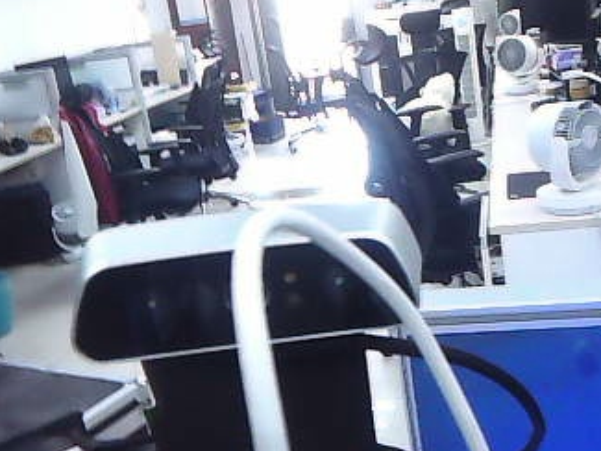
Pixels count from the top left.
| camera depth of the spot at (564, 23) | 11 ft. |
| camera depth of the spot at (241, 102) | 20 ft. |
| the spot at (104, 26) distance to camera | 20 ft. |
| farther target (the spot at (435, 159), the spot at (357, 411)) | The spot at (435, 159). |
